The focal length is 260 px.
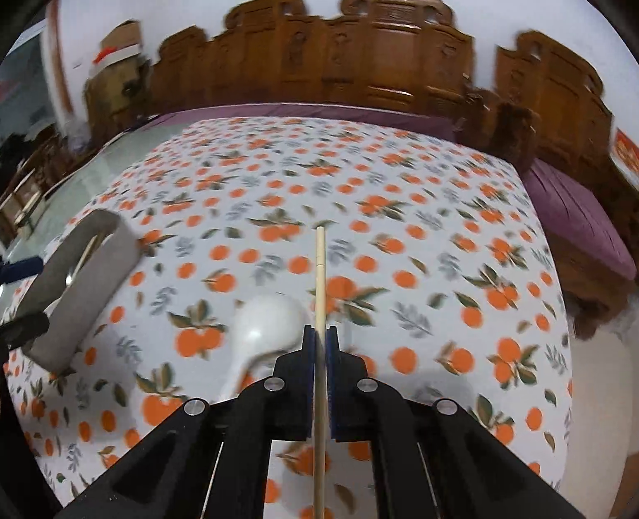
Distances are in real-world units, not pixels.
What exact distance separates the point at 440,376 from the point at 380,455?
140 mm

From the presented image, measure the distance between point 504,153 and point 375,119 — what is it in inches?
19.78

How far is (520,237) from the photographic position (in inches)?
10.16

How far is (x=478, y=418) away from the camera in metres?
0.13

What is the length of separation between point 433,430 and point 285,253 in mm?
209

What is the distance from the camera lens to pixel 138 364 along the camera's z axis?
0.17 meters

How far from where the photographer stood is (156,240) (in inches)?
10.79

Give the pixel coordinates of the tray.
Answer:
(80, 278)

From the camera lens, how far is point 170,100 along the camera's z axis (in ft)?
4.42

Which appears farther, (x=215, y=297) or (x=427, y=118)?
(x=427, y=118)

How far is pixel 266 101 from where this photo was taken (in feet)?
3.79

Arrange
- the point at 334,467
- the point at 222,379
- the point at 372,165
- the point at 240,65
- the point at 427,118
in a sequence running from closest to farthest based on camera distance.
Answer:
the point at 334,467 → the point at 222,379 → the point at 372,165 → the point at 427,118 → the point at 240,65

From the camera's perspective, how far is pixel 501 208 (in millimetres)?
300

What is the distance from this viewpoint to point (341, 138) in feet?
1.45

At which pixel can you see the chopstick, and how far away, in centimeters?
(319, 274), 14.3 centimeters

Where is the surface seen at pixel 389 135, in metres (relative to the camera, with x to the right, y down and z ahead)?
(0.142, -0.255, 0.463)

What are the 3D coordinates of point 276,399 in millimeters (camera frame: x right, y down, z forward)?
(-14, 44, 72)

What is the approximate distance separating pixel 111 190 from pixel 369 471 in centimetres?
63.0

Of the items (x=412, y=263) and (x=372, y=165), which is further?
(x=372, y=165)
